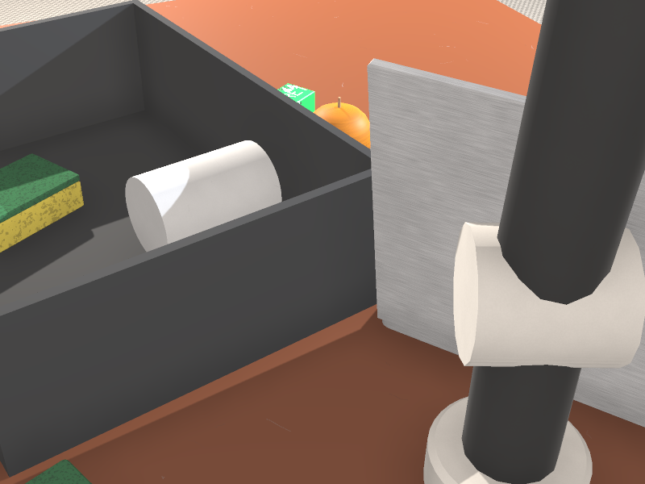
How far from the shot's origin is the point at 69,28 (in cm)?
83.8

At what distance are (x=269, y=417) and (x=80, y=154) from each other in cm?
39.5

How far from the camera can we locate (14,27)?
2.646ft

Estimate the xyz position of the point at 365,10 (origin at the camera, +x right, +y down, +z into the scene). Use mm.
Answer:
(59, -315, 1193)

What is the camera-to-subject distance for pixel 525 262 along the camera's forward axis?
40.7cm

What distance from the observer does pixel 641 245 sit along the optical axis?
48.2 cm

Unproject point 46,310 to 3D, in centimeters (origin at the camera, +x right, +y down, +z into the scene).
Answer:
(-15.5, 3.9, 49.1)

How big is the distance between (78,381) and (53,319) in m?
0.053

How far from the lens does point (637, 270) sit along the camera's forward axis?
16.45 inches

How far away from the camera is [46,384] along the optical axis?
517 millimetres

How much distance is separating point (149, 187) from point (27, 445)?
0.211 meters

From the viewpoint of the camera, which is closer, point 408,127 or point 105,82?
point 408,127

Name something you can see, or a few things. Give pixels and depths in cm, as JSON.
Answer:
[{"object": "mug", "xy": [201, 193], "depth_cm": 66.6}]

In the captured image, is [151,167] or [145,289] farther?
[151,167]

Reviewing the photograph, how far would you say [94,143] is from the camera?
0.871 meters

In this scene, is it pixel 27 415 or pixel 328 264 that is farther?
pixel 328 264

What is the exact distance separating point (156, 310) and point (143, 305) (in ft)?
0.039

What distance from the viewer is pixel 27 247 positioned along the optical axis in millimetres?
725
